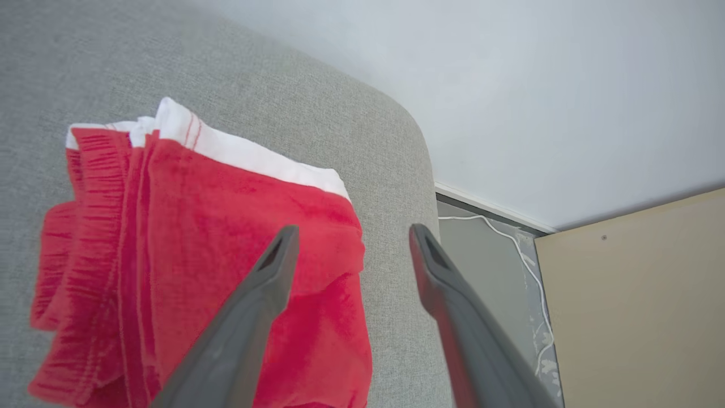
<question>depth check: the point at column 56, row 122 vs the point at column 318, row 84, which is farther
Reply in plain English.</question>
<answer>Probably the point at column 318, row 84.</answer>
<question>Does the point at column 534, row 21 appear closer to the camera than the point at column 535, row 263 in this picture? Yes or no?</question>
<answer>Yes.</answer>
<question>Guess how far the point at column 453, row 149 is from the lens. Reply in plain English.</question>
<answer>The point at column 453, row 149 sits about 57.8 cm away.</answer>
